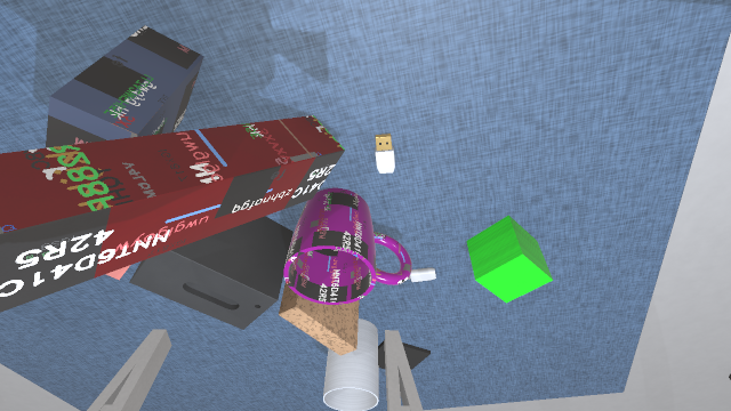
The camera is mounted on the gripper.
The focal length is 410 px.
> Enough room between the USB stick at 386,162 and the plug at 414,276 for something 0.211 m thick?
No
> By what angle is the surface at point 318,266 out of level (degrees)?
86
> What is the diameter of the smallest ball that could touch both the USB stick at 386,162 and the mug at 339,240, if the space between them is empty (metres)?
0.032
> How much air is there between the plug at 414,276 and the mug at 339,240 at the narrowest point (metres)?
0.057
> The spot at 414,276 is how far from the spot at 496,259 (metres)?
0.095
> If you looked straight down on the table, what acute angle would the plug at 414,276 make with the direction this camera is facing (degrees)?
76
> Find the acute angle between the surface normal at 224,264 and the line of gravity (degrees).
90
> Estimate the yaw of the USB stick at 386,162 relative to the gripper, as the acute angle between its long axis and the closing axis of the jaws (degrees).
83
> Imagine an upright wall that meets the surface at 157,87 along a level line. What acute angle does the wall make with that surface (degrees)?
0
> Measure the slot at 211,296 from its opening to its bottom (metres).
0.005
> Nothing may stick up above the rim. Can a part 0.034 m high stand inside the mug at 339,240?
Yes
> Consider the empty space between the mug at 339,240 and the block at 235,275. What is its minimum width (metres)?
0.014
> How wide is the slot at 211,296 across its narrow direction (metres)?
0.014
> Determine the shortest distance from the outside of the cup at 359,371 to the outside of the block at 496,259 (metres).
0.164
